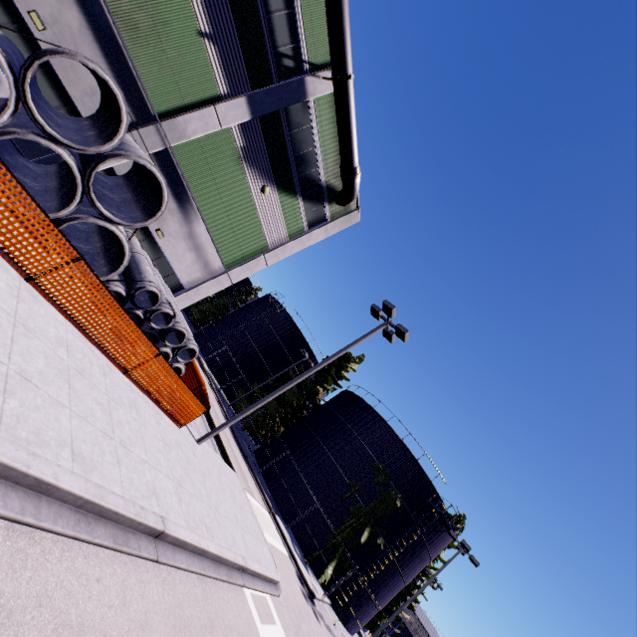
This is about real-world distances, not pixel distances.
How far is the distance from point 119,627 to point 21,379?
12.0 feet

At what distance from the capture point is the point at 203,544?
7555 millimetres

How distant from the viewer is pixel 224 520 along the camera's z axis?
10.3 meters

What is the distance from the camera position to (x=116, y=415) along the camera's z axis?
702cm

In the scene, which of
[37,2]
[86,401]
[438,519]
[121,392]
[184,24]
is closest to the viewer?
[86,401]

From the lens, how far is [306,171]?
1869 centimetres

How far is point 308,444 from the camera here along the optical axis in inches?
1212

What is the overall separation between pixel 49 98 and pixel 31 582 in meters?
15.2

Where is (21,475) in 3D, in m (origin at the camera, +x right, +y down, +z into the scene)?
(-3.55, 1.88, 3.81)

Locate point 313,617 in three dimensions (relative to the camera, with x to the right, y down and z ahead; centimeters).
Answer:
(-29, 1561, 1662)

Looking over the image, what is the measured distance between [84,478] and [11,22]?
14633 millimetres

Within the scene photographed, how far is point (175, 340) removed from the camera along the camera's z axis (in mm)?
13328

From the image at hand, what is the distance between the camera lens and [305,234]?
20734 millimetres

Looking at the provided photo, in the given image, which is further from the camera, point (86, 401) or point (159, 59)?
point (159, 59)

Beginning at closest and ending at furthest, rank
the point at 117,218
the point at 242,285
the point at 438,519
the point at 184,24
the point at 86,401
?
1. the point at 86,401
2. the point at 117,218
3. the point at 184,24
4. the point at 438,519
5. the point at 242,285

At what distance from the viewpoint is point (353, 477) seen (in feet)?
91.1

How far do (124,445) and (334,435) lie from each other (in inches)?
1031

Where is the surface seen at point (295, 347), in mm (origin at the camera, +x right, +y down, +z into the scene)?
(-3073, 3857, 41844)

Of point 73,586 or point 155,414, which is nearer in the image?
point 73,586

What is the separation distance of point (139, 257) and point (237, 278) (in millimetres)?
7296

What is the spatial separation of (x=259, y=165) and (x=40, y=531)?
55.3 feet

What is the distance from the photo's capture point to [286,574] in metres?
16.1
